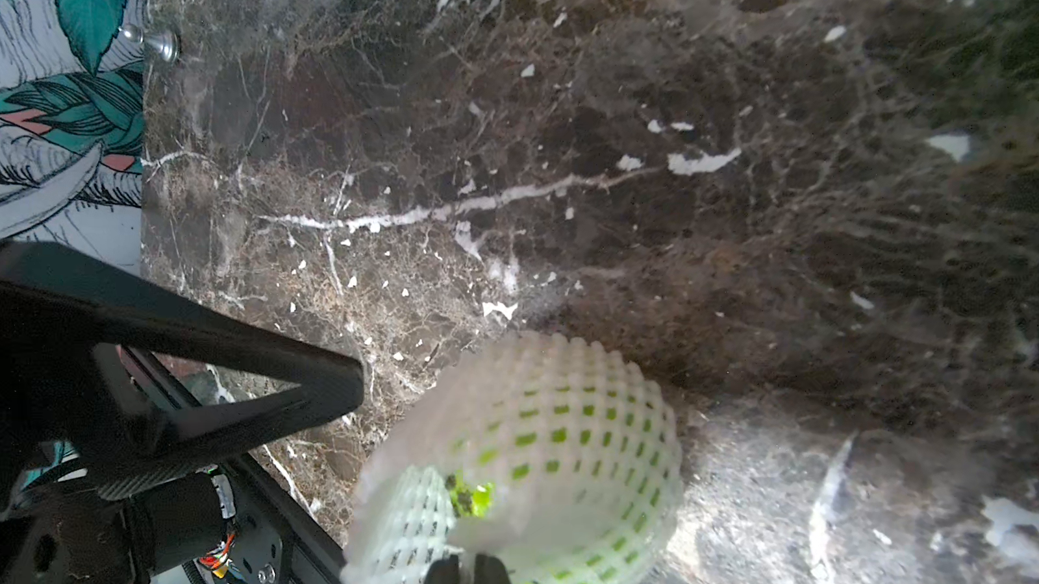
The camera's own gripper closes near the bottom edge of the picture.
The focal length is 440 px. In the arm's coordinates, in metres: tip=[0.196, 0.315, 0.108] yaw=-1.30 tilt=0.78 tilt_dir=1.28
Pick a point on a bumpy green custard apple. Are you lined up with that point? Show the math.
Bumpy green custard apple: pixel (472, 498)
Where the gripper would land, going straight down: (514, 533)
Error right in the picture ≈ -0.009 m
Error up in the picture ≈ 0.008 m
Picture right, in the arm's axes = (cos(yaw), sin(yaw)) = (cos(-1.30), sin(-1.30)) = (0.267, -0.964)
Picture up, in the arm's axes = (-sin(yaw), cos(yaw)) = (0.964, 0.267)
Move = error right * picture right + error up * picture up = -0.009 * (0.267, -0.964) + 0.008 * (0.964, 0.267) = (0.005, 0.011) m
Goal = tip + move = (0.196, 0.315) + (0.005, 0.011) = (0.201, 0.326) m
Length of the move = sqrt(0.005^2 + 0.011^2) = 0.012 m
Lined up (within 0.02 m)? 0.012 < 0.02, so yes
